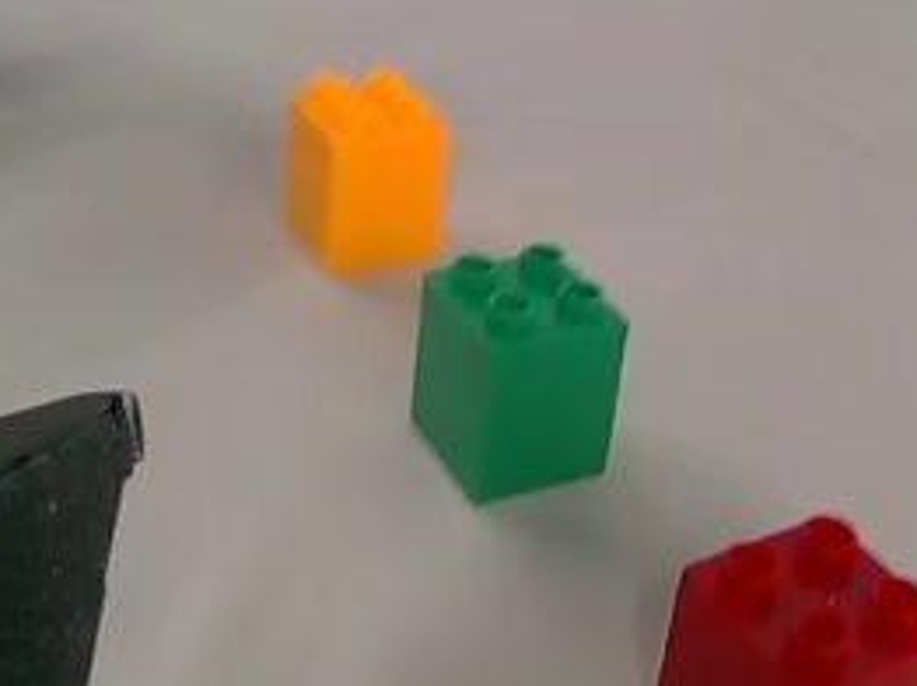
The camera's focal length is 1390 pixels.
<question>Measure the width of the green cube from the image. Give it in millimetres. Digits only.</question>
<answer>42</answer>
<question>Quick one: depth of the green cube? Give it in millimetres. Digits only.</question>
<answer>265</answer>
